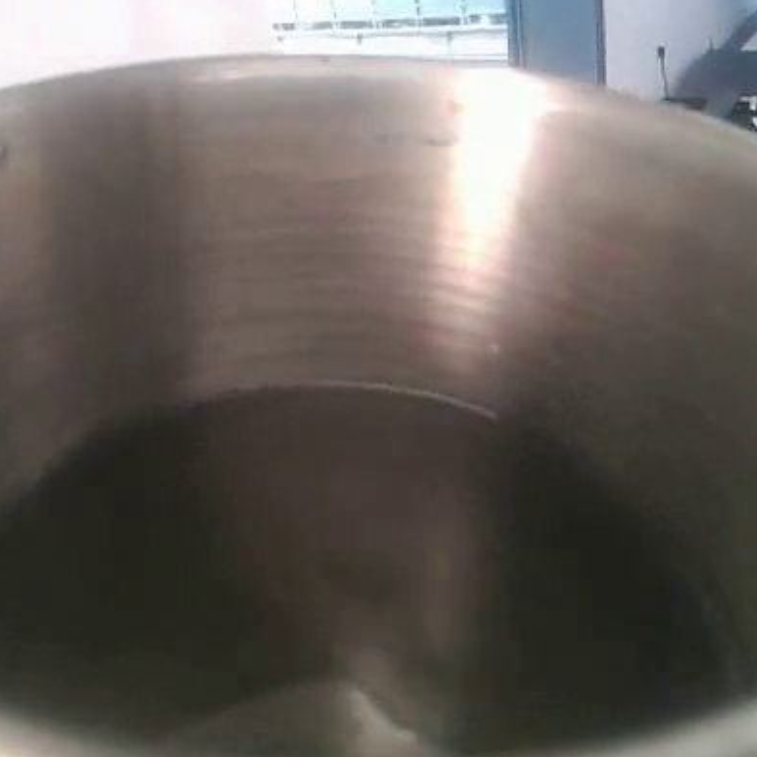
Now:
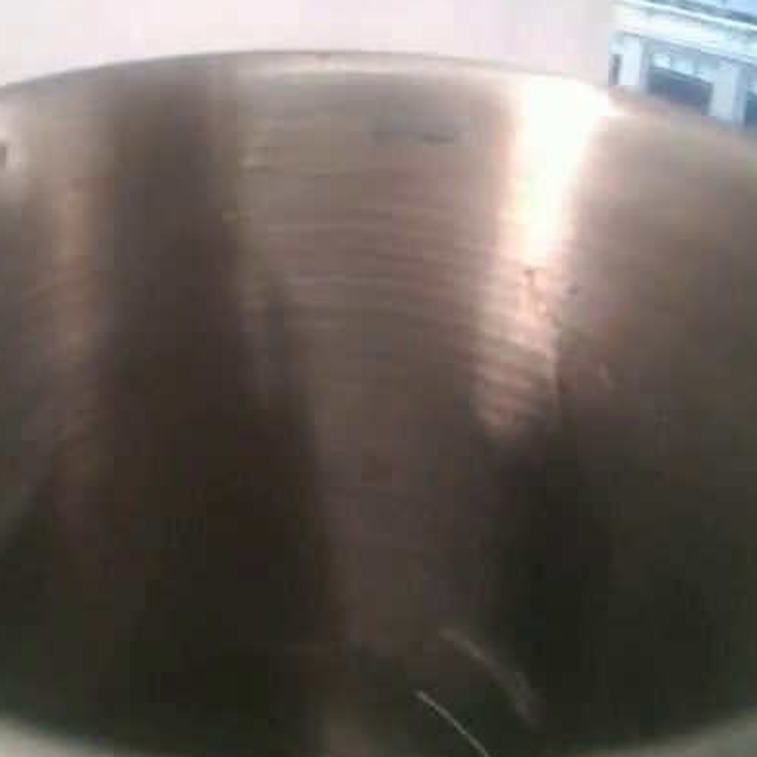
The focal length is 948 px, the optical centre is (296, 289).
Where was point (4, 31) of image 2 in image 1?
out of view
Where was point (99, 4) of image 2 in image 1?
out of view
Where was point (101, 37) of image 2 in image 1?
out of view
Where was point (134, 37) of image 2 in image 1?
out of view
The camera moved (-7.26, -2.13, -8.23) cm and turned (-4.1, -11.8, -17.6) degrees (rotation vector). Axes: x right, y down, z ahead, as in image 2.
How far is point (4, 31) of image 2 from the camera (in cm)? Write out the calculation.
Match in image 1: out of view, so can't triangulate
Depth by eye ≈ 46.5 cm
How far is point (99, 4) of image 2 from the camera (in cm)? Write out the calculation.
Match in image 1: out of view, so can't triangulate
Depth by eye ≈ 49.0 cm
